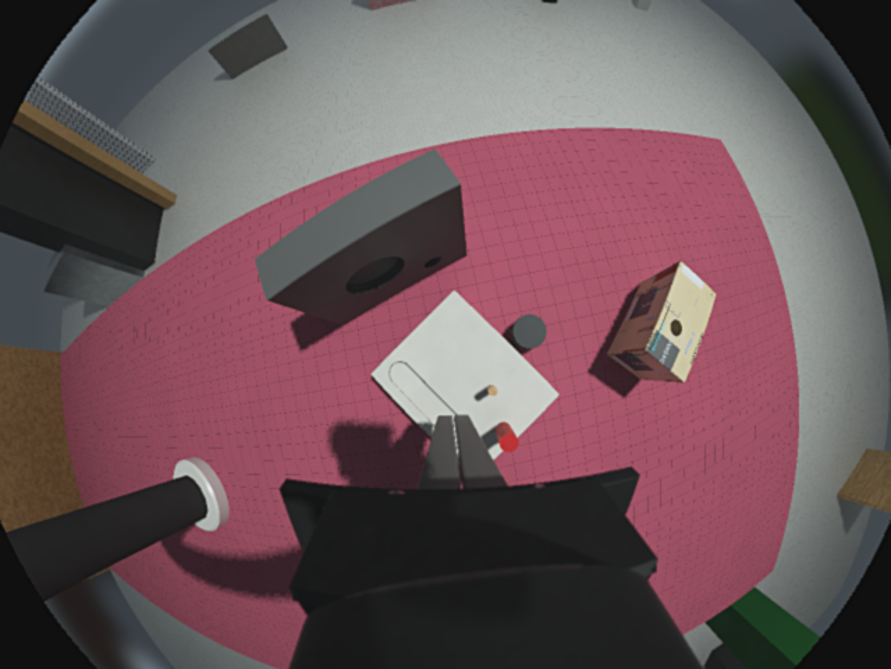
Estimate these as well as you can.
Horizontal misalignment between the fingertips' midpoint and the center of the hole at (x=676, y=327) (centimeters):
15
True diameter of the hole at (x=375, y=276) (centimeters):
4
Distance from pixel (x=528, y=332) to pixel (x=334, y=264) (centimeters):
14
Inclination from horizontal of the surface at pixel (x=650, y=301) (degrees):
90
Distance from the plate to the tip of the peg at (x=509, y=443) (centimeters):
4
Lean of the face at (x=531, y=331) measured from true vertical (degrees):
90
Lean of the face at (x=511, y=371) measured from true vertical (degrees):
90
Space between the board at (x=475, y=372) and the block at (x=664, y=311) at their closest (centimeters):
5
